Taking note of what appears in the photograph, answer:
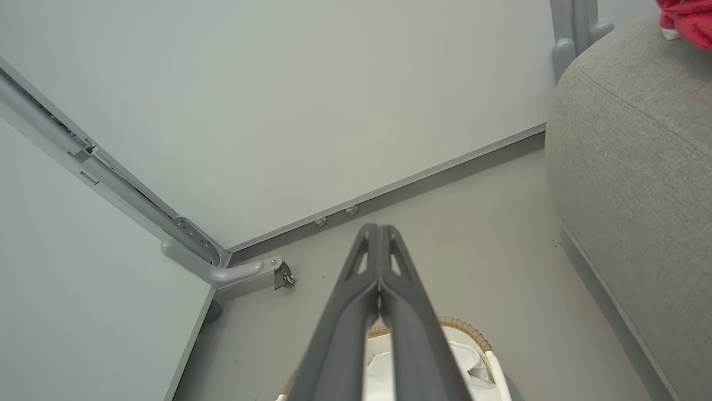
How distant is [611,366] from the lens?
35.4 cm

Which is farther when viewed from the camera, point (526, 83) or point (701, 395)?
point (526, 83)

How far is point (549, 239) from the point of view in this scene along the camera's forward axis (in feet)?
1.677

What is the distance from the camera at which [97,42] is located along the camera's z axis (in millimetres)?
543

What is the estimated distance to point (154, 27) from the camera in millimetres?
529

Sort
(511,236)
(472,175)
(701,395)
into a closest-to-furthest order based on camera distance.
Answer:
(701,395)
(511,236)
(472,175)

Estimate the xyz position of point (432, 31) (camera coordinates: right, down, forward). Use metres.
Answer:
(0.128, -0.282, 0.525)

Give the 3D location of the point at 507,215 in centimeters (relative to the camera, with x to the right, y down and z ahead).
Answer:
(28.6, 2.9, 58.5)

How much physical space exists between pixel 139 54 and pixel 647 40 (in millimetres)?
709

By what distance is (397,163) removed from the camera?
686mm

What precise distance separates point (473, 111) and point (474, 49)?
0.369 feet

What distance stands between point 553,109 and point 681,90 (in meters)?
0.154

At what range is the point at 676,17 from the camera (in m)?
0.215

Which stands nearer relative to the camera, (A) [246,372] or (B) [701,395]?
(B) [701,395]

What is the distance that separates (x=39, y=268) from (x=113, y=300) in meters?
0.123

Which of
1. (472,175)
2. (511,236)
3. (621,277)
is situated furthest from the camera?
(472,175)

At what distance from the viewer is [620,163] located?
0.808 ft

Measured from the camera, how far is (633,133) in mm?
237

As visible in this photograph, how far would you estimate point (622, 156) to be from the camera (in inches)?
9.64

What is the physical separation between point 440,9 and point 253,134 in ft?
1.350

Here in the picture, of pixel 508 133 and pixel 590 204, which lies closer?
pixel 590 204

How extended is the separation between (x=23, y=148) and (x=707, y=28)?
859mm

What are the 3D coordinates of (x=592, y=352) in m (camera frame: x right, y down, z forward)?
(0.298, 0.192, 0.375)
